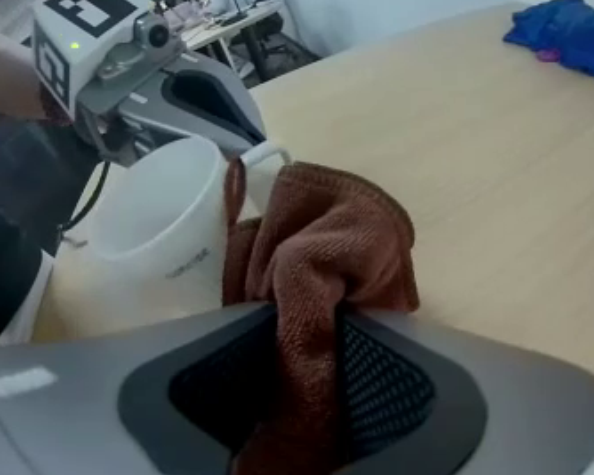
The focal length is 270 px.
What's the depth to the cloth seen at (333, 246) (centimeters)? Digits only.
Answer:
10.1
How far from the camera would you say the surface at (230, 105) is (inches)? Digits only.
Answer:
7.2
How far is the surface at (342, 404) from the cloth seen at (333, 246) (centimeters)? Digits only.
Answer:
6.7
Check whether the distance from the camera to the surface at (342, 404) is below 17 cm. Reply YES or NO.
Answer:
YES.
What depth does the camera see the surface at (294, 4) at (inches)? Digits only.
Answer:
70.9
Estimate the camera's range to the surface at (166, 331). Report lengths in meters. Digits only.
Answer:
0.084
